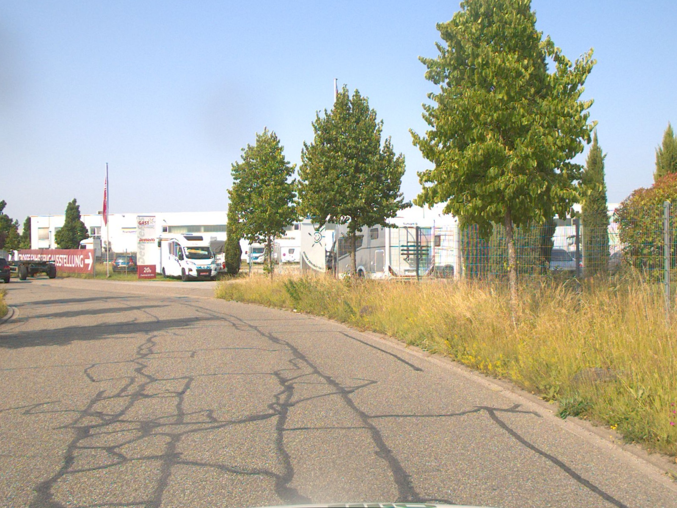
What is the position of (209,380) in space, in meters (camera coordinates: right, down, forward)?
(-1.50, 1.40, 7.97)

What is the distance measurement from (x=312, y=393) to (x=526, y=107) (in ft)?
17.1

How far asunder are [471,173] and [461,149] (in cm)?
71

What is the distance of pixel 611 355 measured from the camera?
240 inches

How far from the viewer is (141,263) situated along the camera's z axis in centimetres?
4462

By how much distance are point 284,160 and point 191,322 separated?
11.0 m

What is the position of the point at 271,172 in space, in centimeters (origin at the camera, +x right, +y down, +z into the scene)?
(-238, -278, 2444)

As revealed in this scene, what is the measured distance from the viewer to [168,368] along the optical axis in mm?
8747

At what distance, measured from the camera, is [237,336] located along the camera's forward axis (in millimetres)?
12070

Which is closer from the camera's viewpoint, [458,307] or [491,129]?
[491,129]

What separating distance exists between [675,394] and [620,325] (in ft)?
6.80

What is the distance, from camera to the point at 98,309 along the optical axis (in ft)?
62.7

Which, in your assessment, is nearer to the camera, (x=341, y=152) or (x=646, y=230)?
(x=646, y=230)

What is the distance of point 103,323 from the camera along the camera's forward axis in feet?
49.8

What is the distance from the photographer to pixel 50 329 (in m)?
14.4

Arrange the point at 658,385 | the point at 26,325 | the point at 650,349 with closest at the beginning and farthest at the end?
the point at 658,385 < the point at 650,349 < the point at 26,325

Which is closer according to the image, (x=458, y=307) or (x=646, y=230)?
(x=458, y=307)

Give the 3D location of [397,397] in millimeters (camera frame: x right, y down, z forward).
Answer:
(599, 1387, 6947)

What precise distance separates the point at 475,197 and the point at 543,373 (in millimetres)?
3642

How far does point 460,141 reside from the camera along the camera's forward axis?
34.3 feet

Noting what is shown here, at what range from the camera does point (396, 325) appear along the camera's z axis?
1244 cm

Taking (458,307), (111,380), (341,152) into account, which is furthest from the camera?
(341,152)

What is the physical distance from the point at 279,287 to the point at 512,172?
1190 cm
